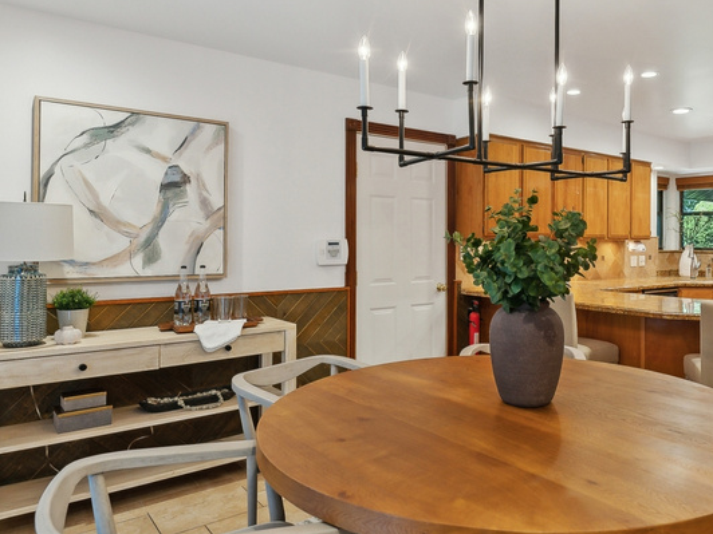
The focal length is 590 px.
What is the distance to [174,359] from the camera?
10.4 feet

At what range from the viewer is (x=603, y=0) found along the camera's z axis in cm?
253

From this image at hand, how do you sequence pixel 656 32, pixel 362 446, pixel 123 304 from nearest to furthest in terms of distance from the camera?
pixel 362 446 < pixel 656 32 < pixel 123 304

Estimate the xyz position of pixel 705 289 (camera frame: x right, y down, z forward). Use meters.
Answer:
(3.65, 0.24, 5.62)

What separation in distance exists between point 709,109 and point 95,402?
190 inches

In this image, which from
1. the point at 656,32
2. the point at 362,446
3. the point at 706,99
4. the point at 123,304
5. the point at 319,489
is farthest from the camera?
the point at 706,99

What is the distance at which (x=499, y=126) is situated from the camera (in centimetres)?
460

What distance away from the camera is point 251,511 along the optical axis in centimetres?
198

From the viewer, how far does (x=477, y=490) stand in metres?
1.10

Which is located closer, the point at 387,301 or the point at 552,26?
the point at 552,26

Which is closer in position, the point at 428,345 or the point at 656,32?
the point at 656,32

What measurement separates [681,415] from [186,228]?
2845 millimetres

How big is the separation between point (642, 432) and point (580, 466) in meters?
0.30

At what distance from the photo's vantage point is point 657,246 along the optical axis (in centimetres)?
654

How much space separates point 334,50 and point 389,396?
2407mm

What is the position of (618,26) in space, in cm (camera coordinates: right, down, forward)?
(135, -125, 282)

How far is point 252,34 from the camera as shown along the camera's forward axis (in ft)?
11.0

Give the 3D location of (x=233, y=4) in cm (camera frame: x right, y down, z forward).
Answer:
(-56, -126, 294)

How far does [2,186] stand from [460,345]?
10.2 feet

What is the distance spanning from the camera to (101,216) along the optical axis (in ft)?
11.0

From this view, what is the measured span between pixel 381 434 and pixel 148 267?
2.38 m

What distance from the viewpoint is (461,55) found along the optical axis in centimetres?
348

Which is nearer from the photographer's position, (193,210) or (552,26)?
(552,26)
